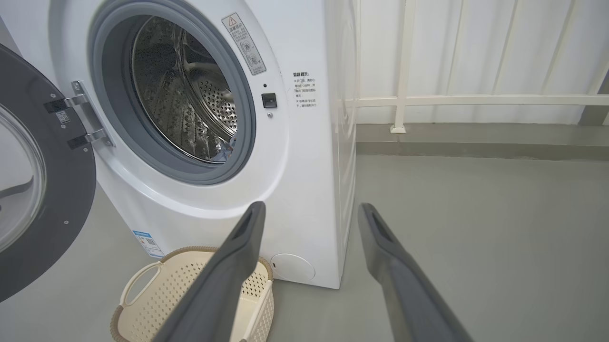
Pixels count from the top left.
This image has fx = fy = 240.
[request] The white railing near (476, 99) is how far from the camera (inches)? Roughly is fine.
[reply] 39 in
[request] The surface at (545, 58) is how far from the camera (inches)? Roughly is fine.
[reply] 35 in
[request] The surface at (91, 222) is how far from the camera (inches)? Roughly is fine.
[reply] 35 in
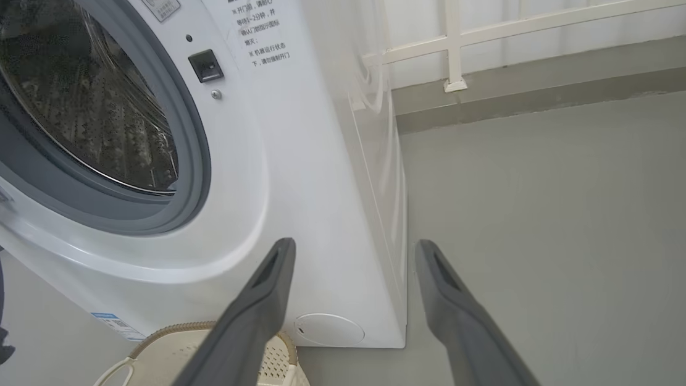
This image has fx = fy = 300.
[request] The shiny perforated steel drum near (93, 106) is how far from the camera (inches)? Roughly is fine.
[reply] 21 in
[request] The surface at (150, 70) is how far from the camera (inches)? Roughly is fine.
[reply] 10 in
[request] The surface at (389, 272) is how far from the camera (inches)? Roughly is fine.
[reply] 15 in
